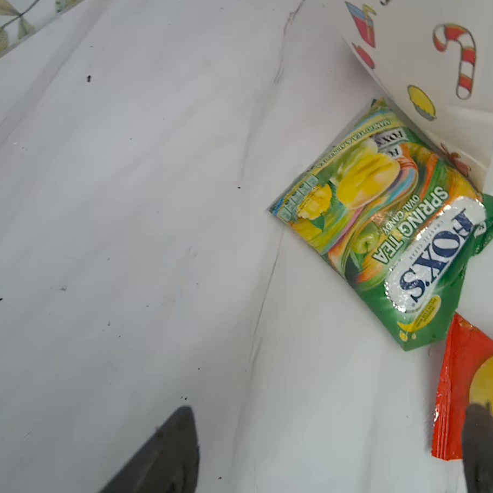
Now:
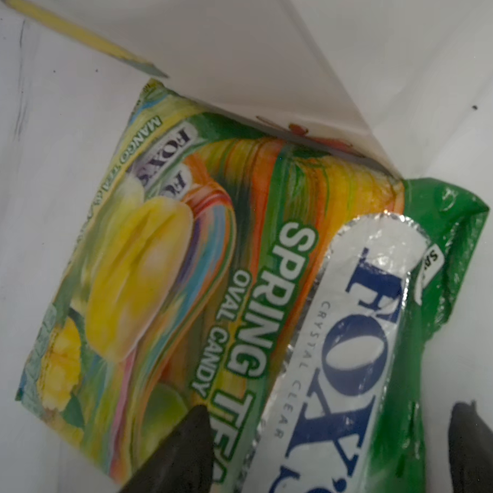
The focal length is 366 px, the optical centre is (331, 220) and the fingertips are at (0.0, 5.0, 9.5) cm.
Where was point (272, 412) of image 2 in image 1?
[409, 250]
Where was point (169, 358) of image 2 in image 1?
[377, 215]
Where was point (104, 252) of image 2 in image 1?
[353, 165]
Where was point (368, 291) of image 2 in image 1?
[458, 224]
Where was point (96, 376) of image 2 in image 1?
[338, 211]
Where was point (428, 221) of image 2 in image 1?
[487, 211]
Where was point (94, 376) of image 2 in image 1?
[336, 210]
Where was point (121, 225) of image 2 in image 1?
[364, 157]
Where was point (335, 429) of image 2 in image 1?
[432, 264]
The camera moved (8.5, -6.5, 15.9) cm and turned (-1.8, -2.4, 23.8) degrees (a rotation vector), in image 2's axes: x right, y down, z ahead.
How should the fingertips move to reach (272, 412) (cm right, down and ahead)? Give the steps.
Same point in image 1: (409, 250)
Lens distortion: small
Corrected for the turn = (409, 250) rotated by (1.8, 2.4, -23.8) degrees = (428, 202)
Parallax in y = 202 − 412 = -210 px
Pixels from centre = 202 − 220 = -18 px
Depth = (focal length × move down − pixels from centre × move ahead) ÷ parallax = (366 × (-6.5) − (-18) × 15.9) ÷ (-210) = (-2379 − (-286.2)) ÷ (-210) = -2092.8 ÷ (-210) = 10.0 cm
Right of the camera ≈ -1.6 cm
Down from the camera ≈ 4.9 cm
Offset = (right, down, depth) − fingertips = (-1.6, 4.9, 10.0) − (0.0, 5.0, 9.5) = (-1.6, -0.1, 0.5) cm
If I closed now, would that point be between the fingertips? yes
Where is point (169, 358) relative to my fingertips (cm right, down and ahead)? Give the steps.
Same point in image 1: (377, 215)
Lens distortion: small
Corrected for the turn = (377, 215) rotated by (1.8, 2.4, -23.8) degrees = (384, 182)
Parallax in x = 384 − 169 = 215 px
Pixels from centre = 384 − 331 = 53 px
Depth = (focal length × move right − pixels from centre × move ahead) ÷ parallax = (366 × 8.5 − 53 × 15.9) ÷ 215 = (3111 − 842.7) ÷ 215 = 2268.3 ÷ 215 = 10.6 cm
Right of the camera ≈ -4.7 cm
Down from the camera ≈ 3.8 cm
Offset = (right, down, depth) − fingertips = (-4.7, 3.8, 10.6) − (0.0, 5.0, 9.5) = (-4.7, -1.2, 1.1) cm
If I closed now, would that point be between the fingertips? no
